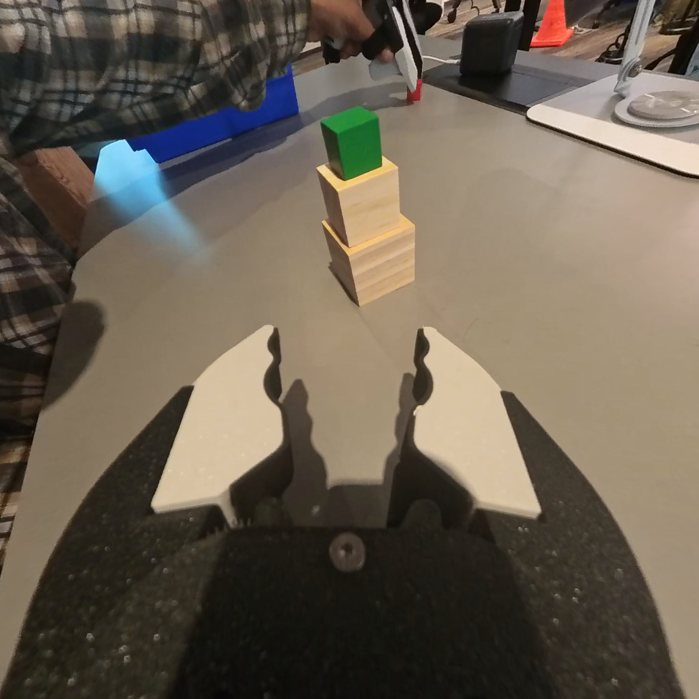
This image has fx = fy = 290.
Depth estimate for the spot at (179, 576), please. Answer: 4.6 cm
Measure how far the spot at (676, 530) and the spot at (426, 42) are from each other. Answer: 89.7 cm
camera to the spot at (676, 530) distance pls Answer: 12.7 cm
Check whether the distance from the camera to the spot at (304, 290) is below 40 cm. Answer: Yes
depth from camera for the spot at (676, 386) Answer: 15.9 cm
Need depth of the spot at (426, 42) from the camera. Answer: 63.3 cm
